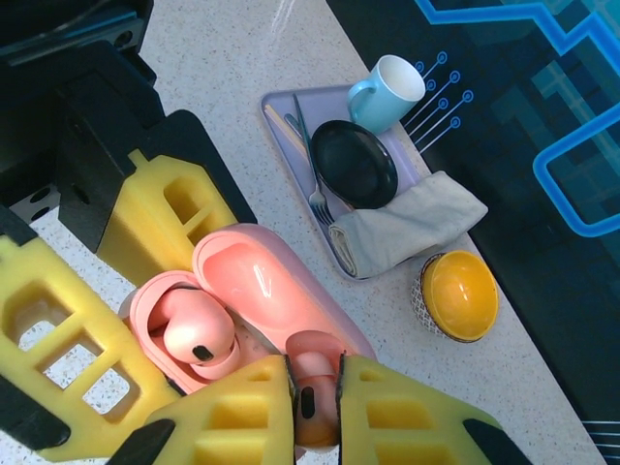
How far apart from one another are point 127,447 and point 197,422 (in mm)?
11

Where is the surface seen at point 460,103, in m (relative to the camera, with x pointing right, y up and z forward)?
(0.230, 0.206, 0.582)

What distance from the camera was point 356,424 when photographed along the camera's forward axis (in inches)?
2.40

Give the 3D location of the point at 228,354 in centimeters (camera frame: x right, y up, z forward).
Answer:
(-2.0, -2.8, 8.9)

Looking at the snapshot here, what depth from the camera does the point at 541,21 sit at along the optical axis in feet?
1.533

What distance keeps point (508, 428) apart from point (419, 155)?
0.439 m

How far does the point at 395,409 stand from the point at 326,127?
1.704 feet

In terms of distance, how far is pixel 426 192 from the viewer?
0.586m

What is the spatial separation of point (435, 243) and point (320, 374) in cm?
46.1

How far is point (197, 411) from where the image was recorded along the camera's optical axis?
6.5cm

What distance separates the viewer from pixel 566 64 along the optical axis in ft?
1.512

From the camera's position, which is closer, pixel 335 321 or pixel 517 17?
pixel 335 321

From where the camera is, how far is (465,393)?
509 mm

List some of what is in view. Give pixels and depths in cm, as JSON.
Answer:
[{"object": "lilac tray", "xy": [279, 108], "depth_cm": 55.9}, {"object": "yellow bowl", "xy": [457, 294], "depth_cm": 51.2}, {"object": "pale blue mug", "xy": [387, 87], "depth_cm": 52.0}, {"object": "black dish", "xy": [353, 165], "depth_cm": 56.3}, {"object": "fork", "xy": [317, 199], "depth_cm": 51.8}, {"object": "folded grey cloth", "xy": [406, 223], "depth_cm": 52.3}]

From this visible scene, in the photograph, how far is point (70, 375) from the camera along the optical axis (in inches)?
13.18

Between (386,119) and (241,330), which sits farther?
(386,119)

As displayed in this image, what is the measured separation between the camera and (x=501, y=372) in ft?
1.802

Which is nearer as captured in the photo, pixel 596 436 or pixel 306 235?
pixel 306 235
